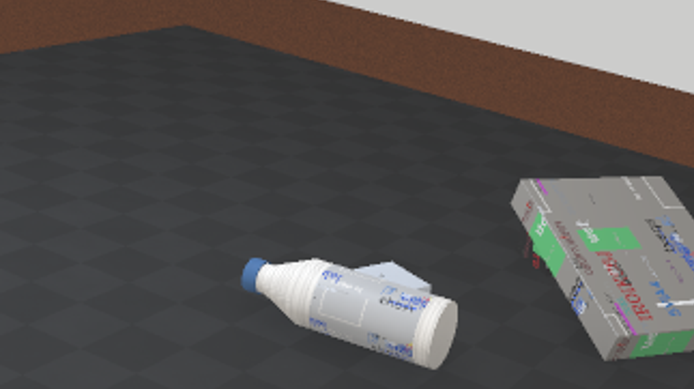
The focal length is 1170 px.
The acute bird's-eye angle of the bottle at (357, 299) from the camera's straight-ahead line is 65 deg.
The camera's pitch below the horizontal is 20 deg.
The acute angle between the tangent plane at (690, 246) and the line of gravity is 70 deg.
